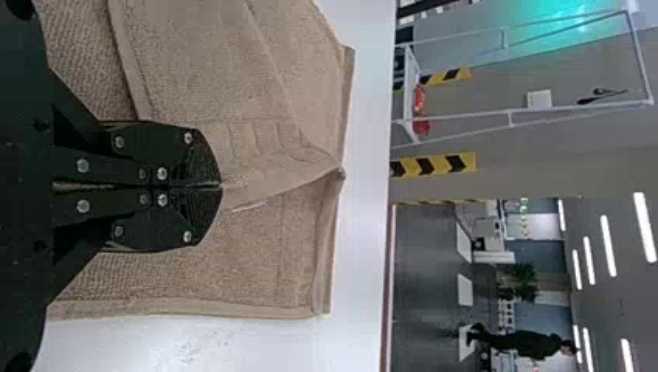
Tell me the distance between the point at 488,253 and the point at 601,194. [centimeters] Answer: 648 cm.
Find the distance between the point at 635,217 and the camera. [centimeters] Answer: 539 cm.
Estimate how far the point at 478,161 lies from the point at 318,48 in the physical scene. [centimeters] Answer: 186 cm.
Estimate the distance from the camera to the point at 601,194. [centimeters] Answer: 230 cm.
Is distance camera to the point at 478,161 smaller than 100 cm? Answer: No.
